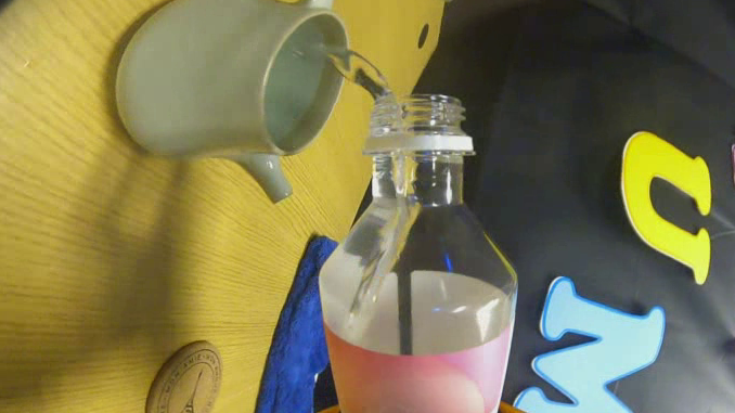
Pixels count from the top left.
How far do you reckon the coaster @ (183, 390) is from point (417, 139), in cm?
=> 20.0
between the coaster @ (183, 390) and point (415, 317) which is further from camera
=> coaster @ (183, 390)
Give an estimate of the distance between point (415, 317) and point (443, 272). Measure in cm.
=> 1.3
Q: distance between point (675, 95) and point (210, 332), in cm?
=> 96.8
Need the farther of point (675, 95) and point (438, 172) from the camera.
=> point (675, 95)
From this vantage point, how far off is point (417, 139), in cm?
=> 8.4
